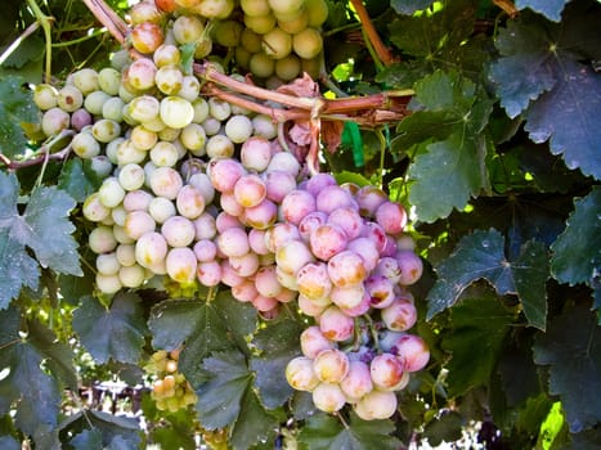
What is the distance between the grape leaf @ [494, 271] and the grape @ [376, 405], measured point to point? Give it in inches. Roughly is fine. 4 in.
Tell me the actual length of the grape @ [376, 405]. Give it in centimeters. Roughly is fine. 2 cm.
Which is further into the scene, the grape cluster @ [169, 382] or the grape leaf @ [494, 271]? The grape cluster.
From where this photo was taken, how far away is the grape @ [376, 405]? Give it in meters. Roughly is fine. 0.68 m.
